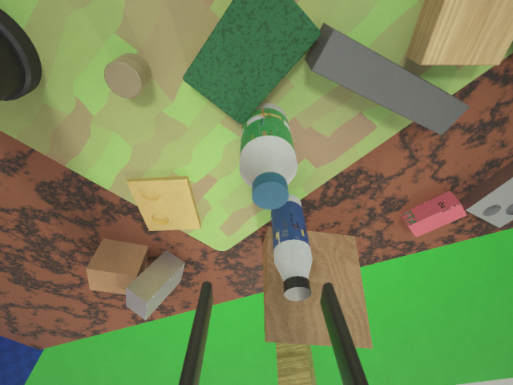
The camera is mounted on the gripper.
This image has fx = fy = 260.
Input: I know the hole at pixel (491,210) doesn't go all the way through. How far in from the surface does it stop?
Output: 0.9cm.
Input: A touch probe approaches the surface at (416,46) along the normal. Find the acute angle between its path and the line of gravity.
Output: 90°.
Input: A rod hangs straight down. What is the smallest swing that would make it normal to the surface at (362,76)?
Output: 0°.
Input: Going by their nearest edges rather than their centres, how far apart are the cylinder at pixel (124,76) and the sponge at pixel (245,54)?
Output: 3.9cm.
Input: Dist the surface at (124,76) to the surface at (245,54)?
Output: 11.4cm.
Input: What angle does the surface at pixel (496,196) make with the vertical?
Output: 90°.
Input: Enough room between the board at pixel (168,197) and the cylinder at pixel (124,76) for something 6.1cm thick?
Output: Yes.
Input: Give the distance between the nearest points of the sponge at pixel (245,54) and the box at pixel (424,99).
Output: 0.4cm.
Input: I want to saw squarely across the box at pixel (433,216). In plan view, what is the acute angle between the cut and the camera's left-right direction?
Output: 49°.
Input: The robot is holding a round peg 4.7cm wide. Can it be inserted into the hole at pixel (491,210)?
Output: No.
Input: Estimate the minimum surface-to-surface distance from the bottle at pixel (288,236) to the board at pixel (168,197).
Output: 11.2cm.
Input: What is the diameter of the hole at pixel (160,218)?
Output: 2.6cm.
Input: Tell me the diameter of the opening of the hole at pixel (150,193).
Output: 2.8cm.
